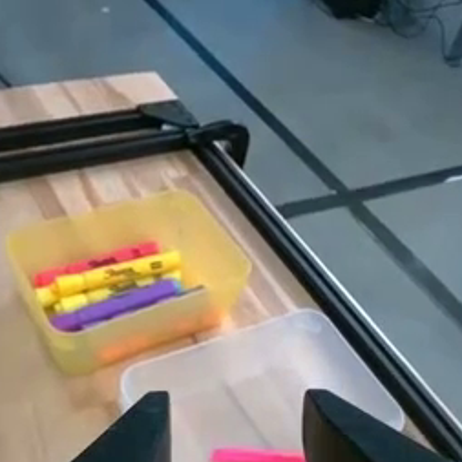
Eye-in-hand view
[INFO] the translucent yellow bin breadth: 7.6 inches
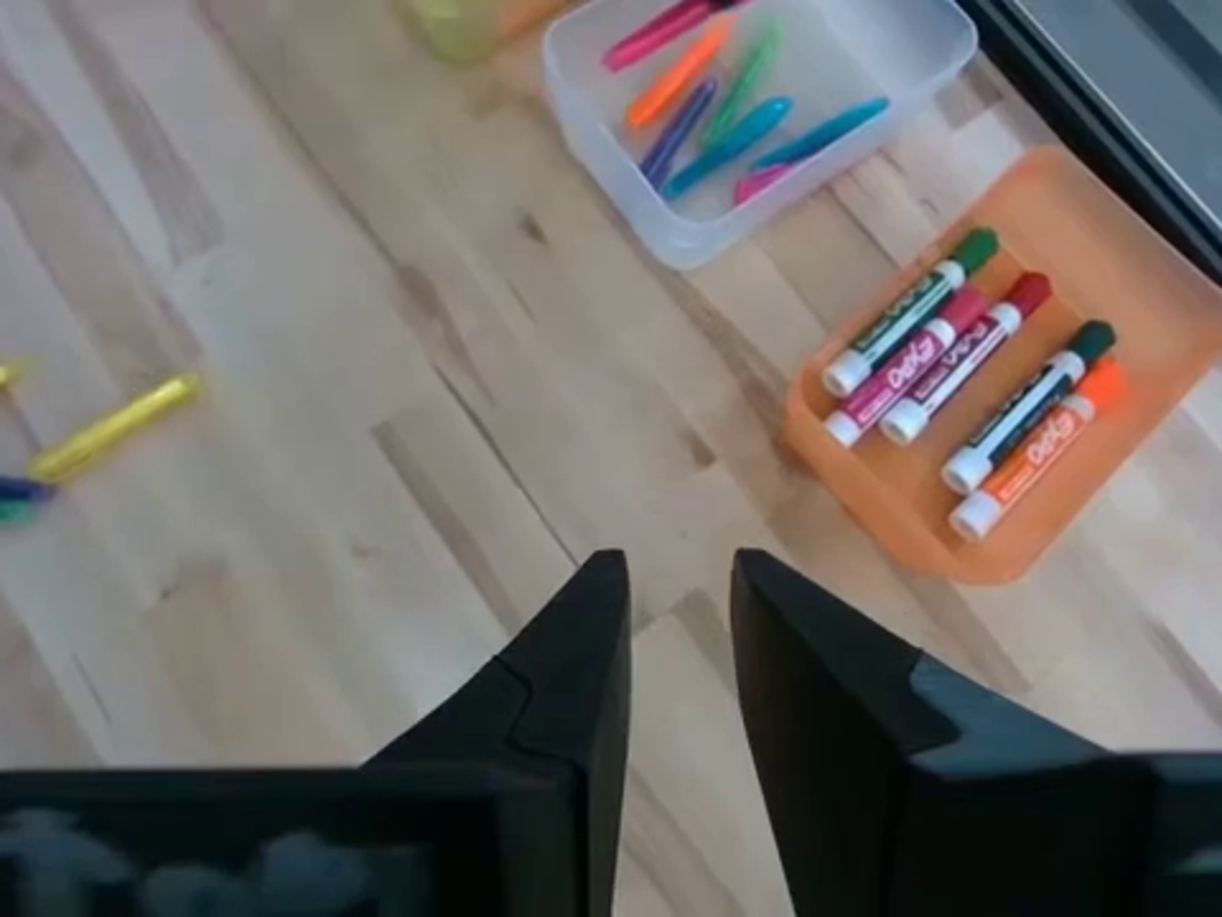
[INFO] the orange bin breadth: 7.6 inches
